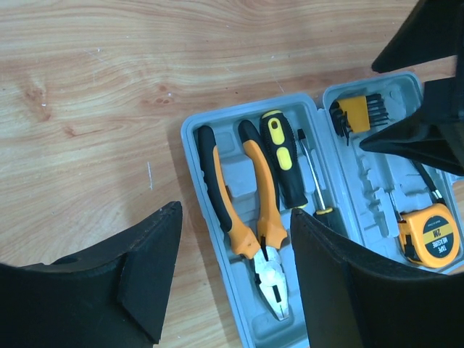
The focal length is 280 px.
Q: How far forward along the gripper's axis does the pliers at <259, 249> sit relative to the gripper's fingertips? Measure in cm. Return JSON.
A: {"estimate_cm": 1.7}
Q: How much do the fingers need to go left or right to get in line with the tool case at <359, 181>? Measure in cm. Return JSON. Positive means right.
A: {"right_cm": 11.8}
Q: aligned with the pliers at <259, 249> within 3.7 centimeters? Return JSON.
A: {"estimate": false}
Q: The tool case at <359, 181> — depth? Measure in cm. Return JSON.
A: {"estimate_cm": 27.2}
